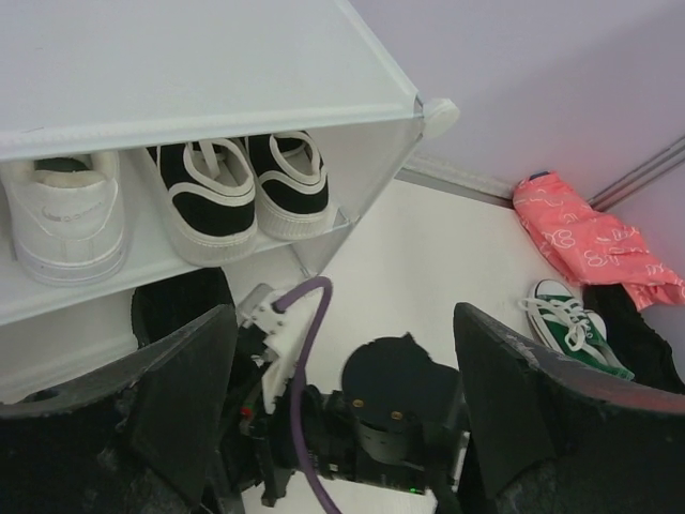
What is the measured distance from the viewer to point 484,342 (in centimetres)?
11.2

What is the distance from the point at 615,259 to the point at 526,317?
8.77 inches

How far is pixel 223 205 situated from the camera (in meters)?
0.334

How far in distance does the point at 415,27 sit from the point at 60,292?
53.8cm

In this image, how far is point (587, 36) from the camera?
24.09 inches

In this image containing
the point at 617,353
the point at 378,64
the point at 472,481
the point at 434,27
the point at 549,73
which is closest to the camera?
the point at 472,481

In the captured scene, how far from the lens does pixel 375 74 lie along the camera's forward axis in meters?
0.341

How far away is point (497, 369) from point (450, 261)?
0.653 metres

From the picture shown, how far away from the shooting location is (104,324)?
17.59 inches

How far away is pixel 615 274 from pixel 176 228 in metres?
0.784

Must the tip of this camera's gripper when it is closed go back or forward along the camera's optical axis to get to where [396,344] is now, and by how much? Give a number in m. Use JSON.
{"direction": "forward", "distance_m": 0.095}

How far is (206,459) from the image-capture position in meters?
0.114

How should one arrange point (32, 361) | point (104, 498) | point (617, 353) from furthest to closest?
point (617, 353) > point (32, 361) > point (104, 498)

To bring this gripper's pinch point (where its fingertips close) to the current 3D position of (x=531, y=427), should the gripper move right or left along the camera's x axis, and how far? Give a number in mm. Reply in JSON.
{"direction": "right", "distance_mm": 39}

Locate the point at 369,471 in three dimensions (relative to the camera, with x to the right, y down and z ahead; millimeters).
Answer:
(13, 138, 267)

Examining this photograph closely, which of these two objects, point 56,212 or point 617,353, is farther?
point 617,353

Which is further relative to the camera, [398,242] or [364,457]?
[398,242]

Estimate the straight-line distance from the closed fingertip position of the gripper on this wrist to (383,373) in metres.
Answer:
0.096

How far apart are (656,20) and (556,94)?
0.155 metres

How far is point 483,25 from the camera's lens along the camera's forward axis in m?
0.584

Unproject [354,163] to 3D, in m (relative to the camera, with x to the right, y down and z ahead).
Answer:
(0.005, -0.099, 0.445)

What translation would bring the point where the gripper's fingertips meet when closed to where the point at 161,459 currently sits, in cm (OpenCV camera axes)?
(-3.7, 2.4, -6.2)

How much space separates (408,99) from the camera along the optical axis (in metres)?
0.343

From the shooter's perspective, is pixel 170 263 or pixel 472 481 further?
pixel 170 263

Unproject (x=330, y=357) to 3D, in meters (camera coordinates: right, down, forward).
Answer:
(-0.026, 0.133, 0.551)

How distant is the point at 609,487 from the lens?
6.2cm

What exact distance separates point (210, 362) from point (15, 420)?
68 millimetres
